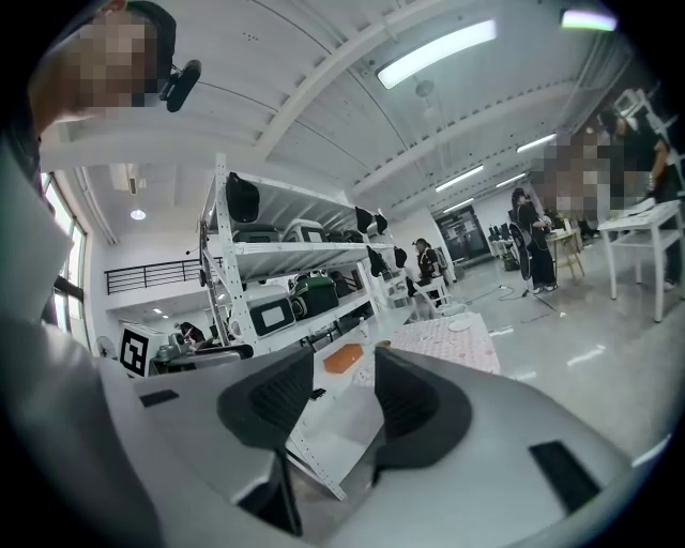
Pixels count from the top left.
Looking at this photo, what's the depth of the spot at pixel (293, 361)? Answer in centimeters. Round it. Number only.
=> 8
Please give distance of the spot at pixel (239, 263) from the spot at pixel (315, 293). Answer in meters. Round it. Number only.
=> 0.47
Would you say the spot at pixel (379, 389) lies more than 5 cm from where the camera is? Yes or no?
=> yes
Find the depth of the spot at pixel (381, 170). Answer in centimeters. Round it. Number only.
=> 258
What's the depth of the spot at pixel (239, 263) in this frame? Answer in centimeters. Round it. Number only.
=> 76
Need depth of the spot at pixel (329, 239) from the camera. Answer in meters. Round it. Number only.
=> 1.38
